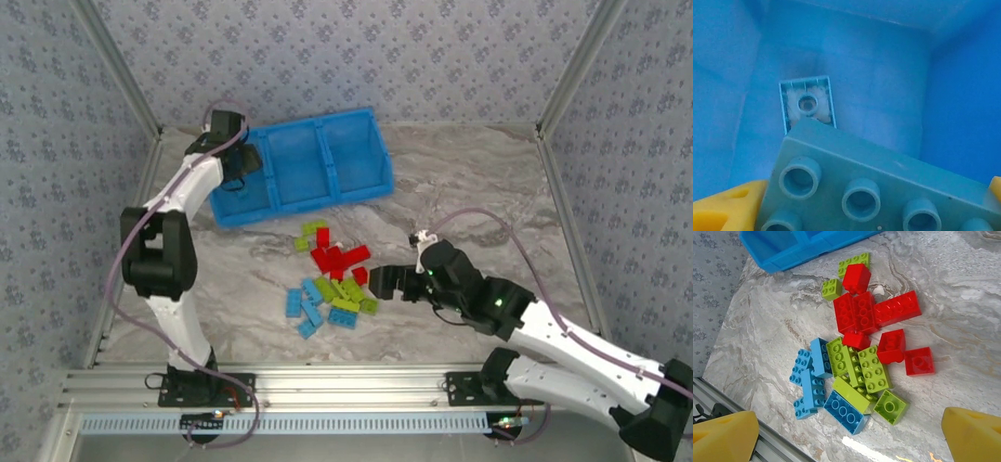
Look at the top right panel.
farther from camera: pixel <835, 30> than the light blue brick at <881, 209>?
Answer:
Yes
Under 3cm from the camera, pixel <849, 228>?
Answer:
No
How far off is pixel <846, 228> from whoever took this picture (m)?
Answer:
0.076m
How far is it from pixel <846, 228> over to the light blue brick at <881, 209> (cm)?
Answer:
1.0cm
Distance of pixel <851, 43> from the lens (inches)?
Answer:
8.3in
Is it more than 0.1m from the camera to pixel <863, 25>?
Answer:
Yes
